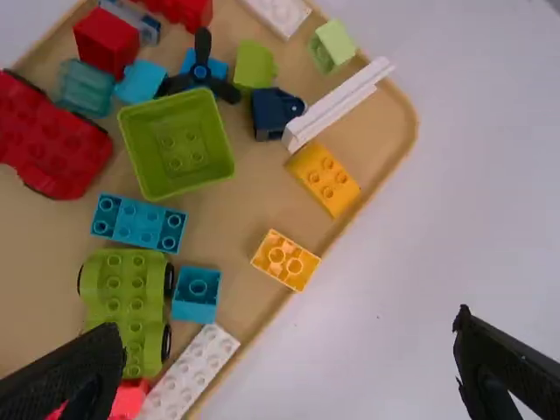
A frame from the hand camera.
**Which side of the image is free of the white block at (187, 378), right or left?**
right

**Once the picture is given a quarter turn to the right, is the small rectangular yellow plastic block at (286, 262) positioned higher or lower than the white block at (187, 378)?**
lower

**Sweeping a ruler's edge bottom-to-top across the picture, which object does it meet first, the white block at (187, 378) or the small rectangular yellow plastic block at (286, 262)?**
the white block

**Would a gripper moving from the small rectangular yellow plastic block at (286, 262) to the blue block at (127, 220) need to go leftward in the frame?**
yes

